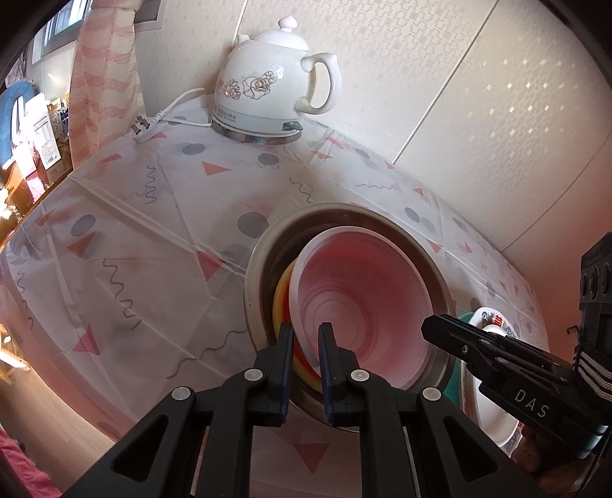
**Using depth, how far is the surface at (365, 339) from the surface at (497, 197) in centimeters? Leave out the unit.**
47.6

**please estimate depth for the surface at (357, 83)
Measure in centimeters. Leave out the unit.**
31.4

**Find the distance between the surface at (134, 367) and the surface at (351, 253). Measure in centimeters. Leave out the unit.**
18.2

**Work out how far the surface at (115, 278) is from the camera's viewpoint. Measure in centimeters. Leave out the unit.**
14.3

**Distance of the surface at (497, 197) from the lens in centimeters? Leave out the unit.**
37.4

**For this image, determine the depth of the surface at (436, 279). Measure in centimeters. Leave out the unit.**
18.9

